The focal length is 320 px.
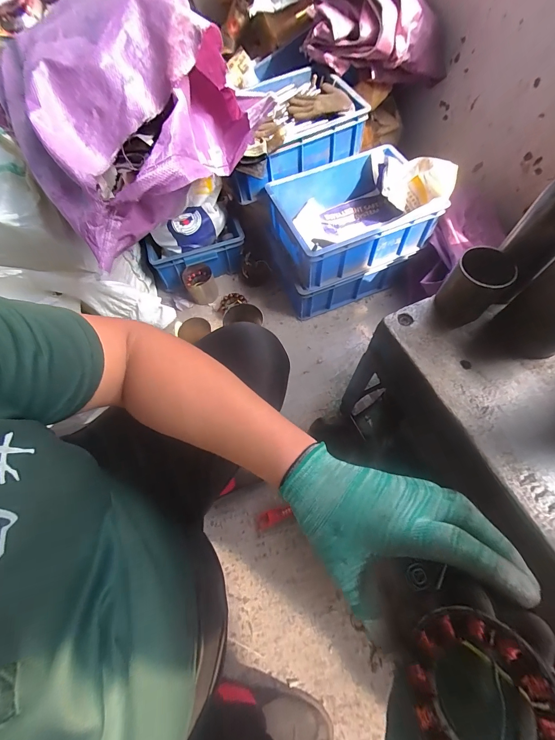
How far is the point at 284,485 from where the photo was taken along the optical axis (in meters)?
0.301

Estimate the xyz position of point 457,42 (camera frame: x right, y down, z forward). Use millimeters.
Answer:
(520, -949, 865)

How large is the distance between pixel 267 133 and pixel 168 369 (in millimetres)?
856

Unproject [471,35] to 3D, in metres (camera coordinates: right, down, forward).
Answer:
(0.537, -0.931, 0.830)

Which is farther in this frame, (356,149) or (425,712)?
(356,149)

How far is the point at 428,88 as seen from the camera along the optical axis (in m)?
0.988

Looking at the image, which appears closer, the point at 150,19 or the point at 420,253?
the point at 150,19

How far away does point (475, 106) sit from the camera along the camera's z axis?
919 mm

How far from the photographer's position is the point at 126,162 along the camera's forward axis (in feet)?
1.811

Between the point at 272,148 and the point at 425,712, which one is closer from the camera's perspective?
the point at 425,712

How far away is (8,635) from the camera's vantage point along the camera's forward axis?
0.651ft

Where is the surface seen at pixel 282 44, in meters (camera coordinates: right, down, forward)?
(0.018, -1.137, 1.036)

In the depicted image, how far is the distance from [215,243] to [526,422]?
86.2cm

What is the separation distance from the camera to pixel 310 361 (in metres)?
0.942

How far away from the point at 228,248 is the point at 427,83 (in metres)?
0.834

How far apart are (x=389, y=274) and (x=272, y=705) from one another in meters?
1.008

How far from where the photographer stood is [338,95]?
0.822 m

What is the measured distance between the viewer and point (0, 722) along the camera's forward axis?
0.178 metres

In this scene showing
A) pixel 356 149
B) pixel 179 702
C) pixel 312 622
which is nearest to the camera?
pixel 179 702

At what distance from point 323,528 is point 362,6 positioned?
44.29 inches

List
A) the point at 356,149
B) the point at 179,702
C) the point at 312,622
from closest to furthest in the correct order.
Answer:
the point at 179,702 < the point at 312,622 < the point at 356,149

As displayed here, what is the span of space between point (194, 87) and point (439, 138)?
89.0 centimetres

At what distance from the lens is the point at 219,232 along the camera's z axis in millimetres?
946
